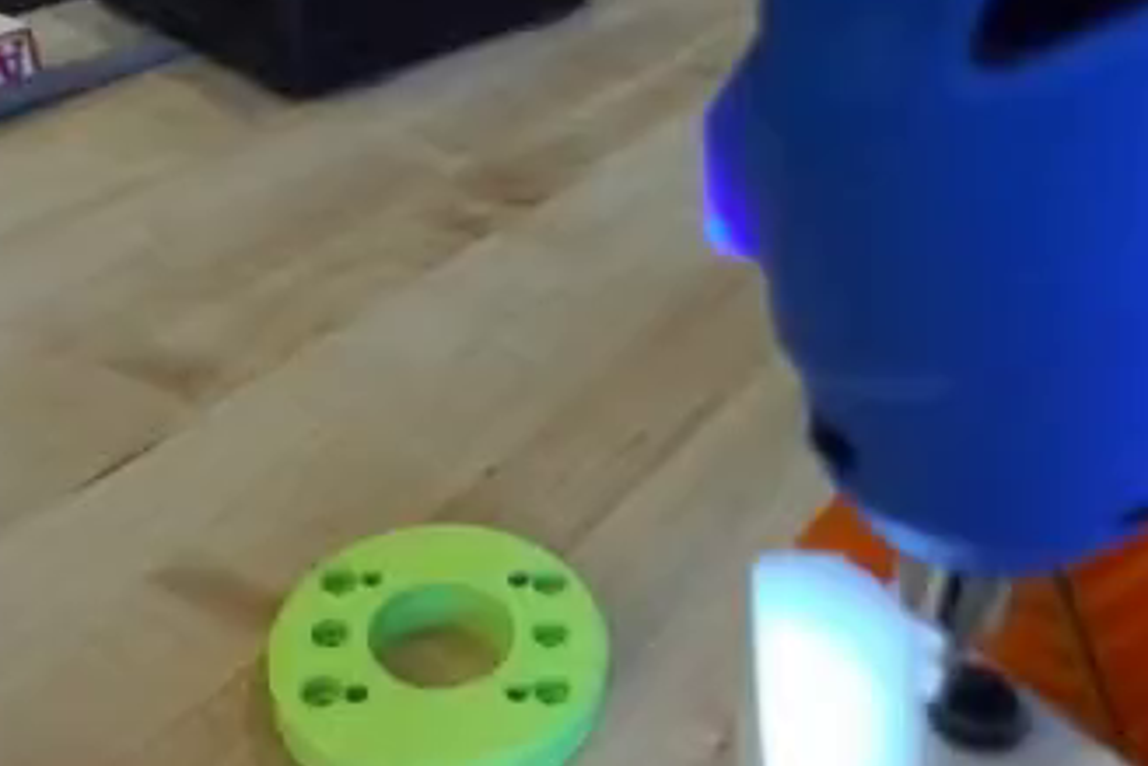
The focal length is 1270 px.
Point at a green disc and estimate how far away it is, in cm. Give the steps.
Pixel: (418, 750)
Opposite edges: (267, 669), (607, 669)
Size in pixels = 607 - 267 = 340 px
Real size ≈ 8.7 cm
Distance from the camera = focal length * real size / size in pixels = 1270 * 8.7 / 340 = 32.5 cm
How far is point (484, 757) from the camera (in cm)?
31.3
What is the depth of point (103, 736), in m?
0.326
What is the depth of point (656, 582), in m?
0.392
